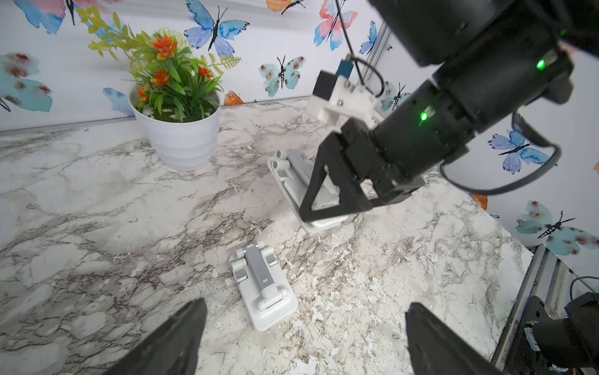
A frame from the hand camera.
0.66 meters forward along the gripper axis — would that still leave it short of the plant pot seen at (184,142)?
no
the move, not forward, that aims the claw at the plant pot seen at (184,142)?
0.187 meters left, 0.002 meters up
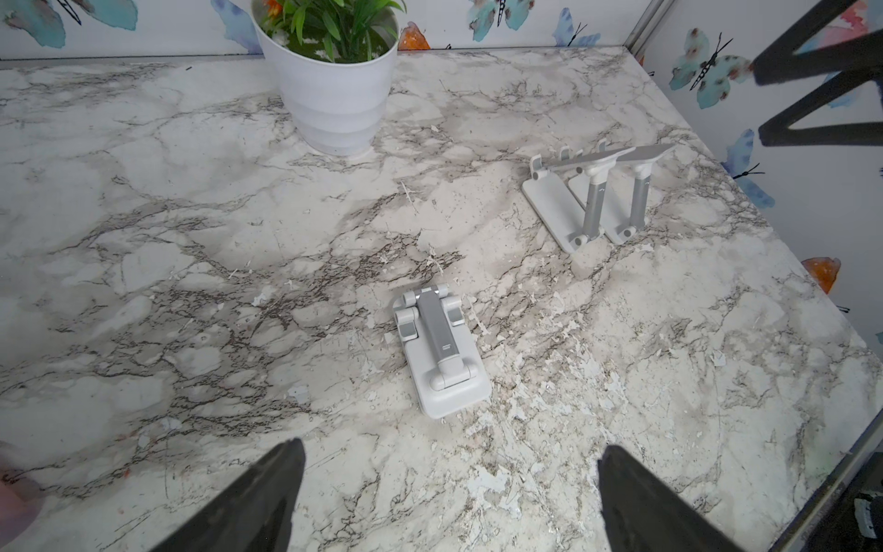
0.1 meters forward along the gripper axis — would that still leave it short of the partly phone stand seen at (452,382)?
yes
